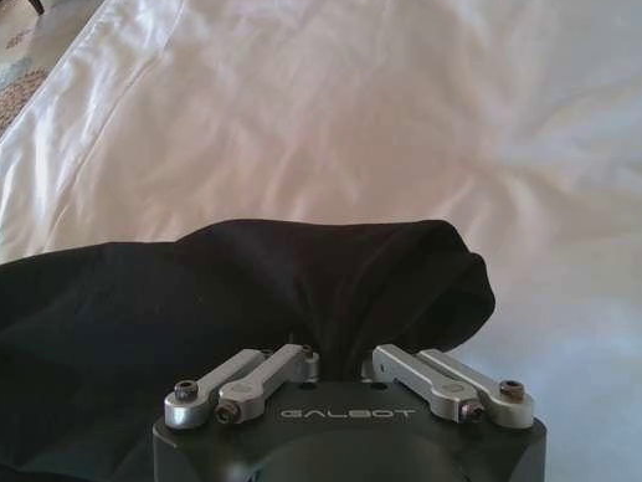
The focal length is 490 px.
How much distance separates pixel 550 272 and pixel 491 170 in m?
0.097

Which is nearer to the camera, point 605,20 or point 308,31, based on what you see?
point 605,20

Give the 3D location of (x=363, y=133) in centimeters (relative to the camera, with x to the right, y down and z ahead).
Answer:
(3.5, -9.0, 40.7)

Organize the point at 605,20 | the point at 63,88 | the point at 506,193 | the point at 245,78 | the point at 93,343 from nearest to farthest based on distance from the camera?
the point at 93,343, the point at 506,193, the point at 605,20, the point at 245,78, the point at 63,88

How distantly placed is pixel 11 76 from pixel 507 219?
3.368 m

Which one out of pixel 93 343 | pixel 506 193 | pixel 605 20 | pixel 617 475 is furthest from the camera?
pixel 605 20

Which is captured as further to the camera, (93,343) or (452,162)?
(452,162)

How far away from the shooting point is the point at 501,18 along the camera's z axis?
0.413m

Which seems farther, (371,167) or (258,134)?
(258,134)

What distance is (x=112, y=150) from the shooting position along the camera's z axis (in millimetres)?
520

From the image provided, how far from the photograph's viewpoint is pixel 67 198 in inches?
20.11

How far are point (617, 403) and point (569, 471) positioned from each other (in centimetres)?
3.9

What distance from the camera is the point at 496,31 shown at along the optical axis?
0.409 m

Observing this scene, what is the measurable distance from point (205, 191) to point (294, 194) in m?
0.095

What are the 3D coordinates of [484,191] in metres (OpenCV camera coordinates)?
(0.114, -0.034, 0.340)

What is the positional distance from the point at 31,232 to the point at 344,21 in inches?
15.81

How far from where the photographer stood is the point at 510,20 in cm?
40.7

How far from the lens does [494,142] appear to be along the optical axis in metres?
0.360

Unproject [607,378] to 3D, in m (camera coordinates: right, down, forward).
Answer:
(0.138, 0.066, 0.237)

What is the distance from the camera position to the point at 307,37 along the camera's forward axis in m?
0.511

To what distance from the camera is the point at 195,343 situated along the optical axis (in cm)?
26.1

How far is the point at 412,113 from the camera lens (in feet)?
1.316
